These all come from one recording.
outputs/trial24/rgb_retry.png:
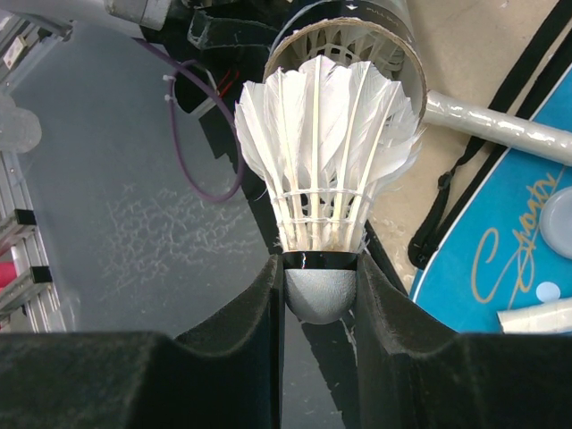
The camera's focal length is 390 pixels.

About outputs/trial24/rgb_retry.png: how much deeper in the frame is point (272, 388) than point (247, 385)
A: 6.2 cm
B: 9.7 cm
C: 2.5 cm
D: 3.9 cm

C

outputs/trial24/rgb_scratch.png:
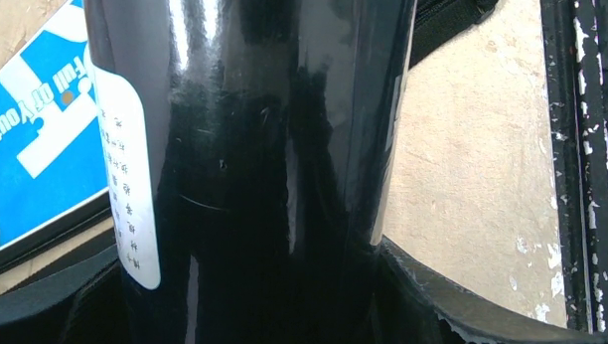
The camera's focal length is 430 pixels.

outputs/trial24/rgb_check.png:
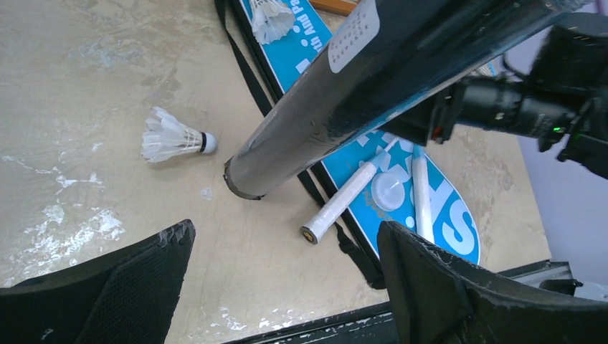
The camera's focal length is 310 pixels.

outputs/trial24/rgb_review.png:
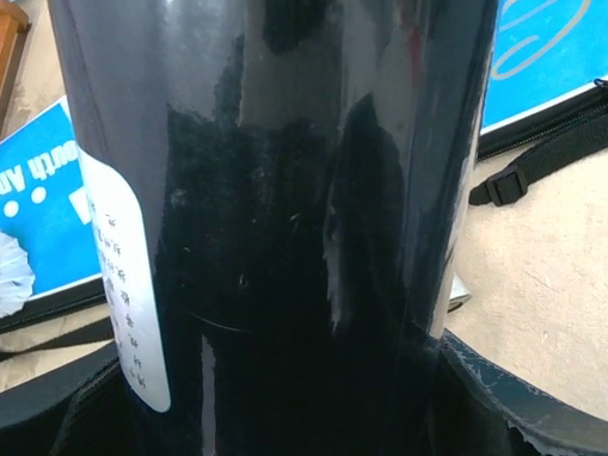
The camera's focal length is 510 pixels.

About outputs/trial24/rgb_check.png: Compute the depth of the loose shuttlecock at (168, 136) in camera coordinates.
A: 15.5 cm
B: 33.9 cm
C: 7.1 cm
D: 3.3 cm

B

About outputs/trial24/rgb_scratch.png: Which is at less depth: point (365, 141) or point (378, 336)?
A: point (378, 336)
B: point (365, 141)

B

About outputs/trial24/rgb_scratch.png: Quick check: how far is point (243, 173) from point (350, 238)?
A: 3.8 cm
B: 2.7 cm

B

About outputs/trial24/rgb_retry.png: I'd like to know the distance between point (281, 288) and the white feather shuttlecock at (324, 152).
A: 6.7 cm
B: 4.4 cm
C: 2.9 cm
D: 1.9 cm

B

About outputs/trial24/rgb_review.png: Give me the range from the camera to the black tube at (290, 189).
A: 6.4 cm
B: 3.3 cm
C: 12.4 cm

A

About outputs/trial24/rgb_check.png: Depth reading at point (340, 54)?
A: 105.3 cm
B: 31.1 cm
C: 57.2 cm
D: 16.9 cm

D

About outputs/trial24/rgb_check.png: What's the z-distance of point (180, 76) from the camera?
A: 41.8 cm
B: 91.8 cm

A

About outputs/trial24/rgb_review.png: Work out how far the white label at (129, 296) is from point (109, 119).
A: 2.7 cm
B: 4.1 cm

A

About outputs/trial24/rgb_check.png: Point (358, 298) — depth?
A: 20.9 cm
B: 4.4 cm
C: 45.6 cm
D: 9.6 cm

C

